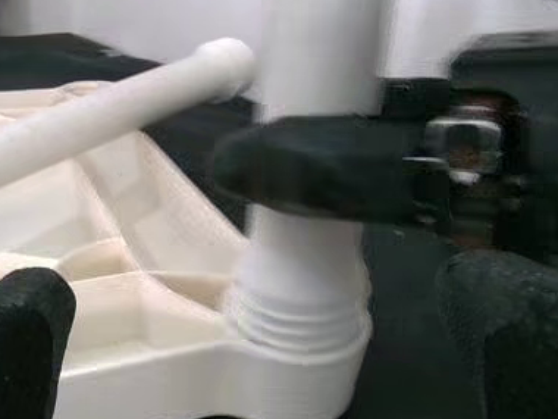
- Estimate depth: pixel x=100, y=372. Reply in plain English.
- Looking through the camera, pixel x=100, y=372 is about 18.1cm away.
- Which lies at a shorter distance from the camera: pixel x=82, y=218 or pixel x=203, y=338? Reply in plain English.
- Of pixel x=82, y=218 and pixel x=203, y=338, the lower depth value goes to pixel x=203, y=338.
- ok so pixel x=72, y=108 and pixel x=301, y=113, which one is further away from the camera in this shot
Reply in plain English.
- Looking at pixel x=72, y=108 and pixel x=301, y=113, the one further back is pixel x=72, y=108.
